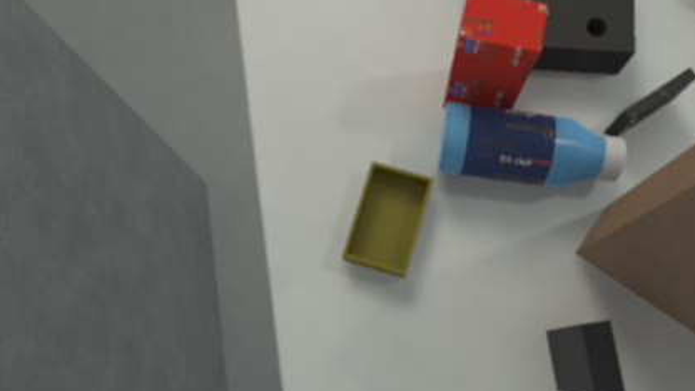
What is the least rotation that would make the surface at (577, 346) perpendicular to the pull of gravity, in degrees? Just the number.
89

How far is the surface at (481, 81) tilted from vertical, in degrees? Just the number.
0

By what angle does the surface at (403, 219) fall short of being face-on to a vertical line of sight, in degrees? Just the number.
0

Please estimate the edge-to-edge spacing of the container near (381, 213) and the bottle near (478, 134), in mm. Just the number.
5

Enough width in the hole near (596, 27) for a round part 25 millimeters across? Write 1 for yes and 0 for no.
0

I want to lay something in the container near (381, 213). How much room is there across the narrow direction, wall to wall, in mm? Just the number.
39

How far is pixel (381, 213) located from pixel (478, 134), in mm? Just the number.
87

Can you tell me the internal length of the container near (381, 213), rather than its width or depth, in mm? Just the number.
65

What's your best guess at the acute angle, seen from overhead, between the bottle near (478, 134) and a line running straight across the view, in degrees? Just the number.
9

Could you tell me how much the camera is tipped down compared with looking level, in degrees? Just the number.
74

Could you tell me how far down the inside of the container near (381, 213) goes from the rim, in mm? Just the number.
17

